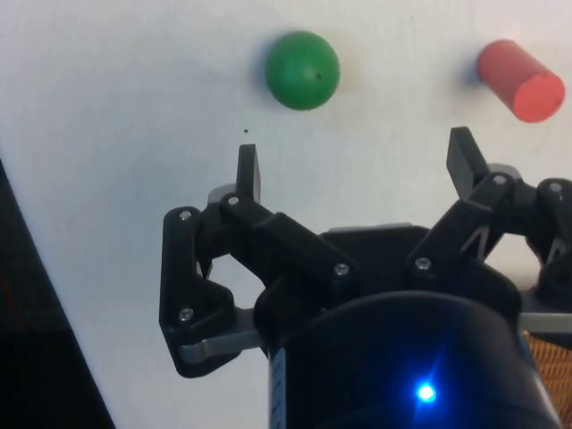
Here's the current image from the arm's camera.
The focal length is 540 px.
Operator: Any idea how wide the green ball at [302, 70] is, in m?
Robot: 0.044
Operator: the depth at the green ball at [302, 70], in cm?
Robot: 30.0
